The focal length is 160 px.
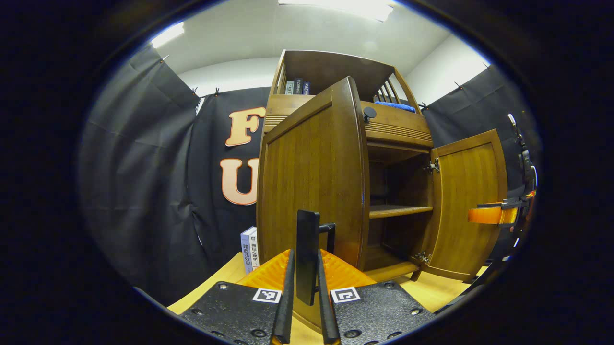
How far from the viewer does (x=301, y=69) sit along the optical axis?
0.674 m

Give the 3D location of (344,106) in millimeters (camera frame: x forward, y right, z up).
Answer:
(190, 54, 109)

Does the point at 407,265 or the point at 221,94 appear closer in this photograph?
the point at 407,265

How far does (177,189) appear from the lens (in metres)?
0.695

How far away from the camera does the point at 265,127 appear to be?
0.378m

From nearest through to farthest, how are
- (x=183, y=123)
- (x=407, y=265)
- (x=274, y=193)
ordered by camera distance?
(x=274, y=193), (x=407, y=265), (x=183, y=123)

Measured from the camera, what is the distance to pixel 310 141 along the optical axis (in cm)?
24.5

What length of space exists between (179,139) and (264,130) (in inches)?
32.07

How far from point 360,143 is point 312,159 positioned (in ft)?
0.296

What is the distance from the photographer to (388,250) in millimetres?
625

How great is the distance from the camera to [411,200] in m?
0.510

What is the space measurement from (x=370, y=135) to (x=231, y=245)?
1.107 meters

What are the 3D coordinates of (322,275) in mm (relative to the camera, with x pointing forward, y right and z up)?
(90, 12, -84)

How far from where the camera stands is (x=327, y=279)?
3.32 inches

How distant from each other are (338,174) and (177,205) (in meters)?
0.977

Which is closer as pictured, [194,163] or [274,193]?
[274,193]

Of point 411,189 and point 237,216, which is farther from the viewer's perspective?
point 237,216

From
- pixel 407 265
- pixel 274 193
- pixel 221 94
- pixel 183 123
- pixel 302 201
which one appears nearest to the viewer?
pixel 302 201

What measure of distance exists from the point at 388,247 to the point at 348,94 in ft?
2.670

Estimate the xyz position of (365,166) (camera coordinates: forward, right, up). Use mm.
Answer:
(164, 68, 10)

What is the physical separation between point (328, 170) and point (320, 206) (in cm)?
5.7

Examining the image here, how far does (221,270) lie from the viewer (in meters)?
0.473

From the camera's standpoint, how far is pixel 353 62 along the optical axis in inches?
22.39
